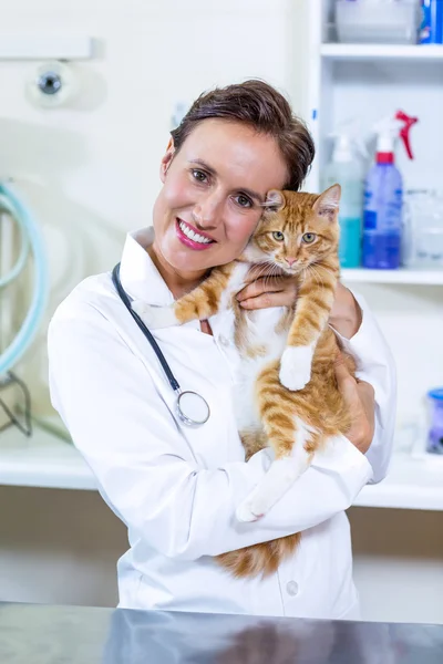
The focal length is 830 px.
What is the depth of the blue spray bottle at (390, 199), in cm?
196.6
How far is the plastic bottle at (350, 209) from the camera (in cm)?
199.6
